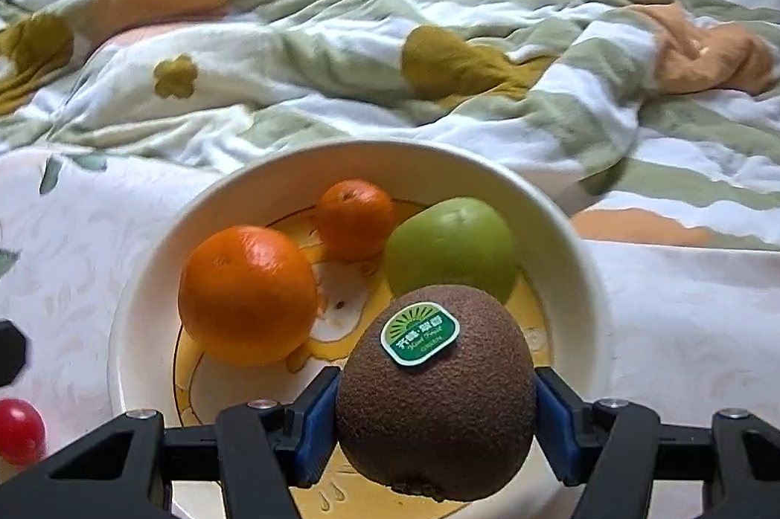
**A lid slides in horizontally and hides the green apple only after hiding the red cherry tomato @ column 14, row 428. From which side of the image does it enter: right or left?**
left

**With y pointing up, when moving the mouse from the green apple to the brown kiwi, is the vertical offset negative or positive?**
negative

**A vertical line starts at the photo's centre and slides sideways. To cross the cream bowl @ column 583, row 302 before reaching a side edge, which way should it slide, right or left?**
right

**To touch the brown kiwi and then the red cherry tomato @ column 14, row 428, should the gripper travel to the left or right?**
left

